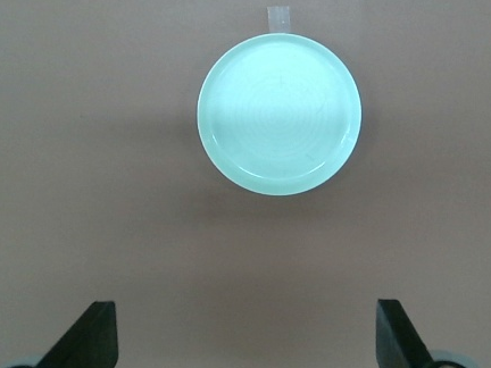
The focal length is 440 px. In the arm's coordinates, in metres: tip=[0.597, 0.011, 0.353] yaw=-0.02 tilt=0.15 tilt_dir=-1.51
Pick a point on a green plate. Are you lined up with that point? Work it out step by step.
Green plate: pixel (280, 115)
Going straight down, the gripper lands at: (261, 123)
Error right in the image ≈ 0.022 m
Error up in the image ≈ 0.009 m
Image right, in the arm's axes = (cos(yaw), sin(yaw)) = (cos(-0.02), sin(-0.02)) = (1.000, -0.020)
Image up, in the arm's axes = (-sin(yaw), cos(yaw)) = (0.020, 1.000)
Move = error right · image right + error up · image up = 0.022 · (1.000, -0.020) + 0.009 · (0.020, 1.000) = (0.022, 0.009) m
Target = tip + move = (0.597, 0.011) + (0.022, 0.009) = (0.619, 0.020) m
Distance to move = √(0.022² + 0.009²) = 0.024 m
Lined up (within 0.02 m)? 0.024 ≥ 0.02, so no
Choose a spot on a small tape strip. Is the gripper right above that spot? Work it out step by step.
Small tape strip: pixel (279, 17)
Going straight down, the gripper lands at: (261, 123)
Error right in the image ≈ 0.023 m
Error up in the image ≈ 0.118 m
Image right, in the arm's axes = (cos(yaw), sin(yaw)) = (cos(-0.02), sin(-0.02)) = (1.000, -0.020)
Image up, in the arm's axes = (-sin(yaw), cos(yaw)) = (0.020, 1.000)
Move = error right · image right + error up · image up = 0.023 · (1.000, -0.020) + 0.118 · (0.020, 1.000) = (0.025, 0.118) m
Target = tip + move = (0.597, 0.011) + (0.025, 0.118) = (0.622, 0.129) m
Distance to move = √(0.025² + 0.118²) = 0.121 m
Lined up (within 0.02 m)? 0.121 ≥ 0.02, so no
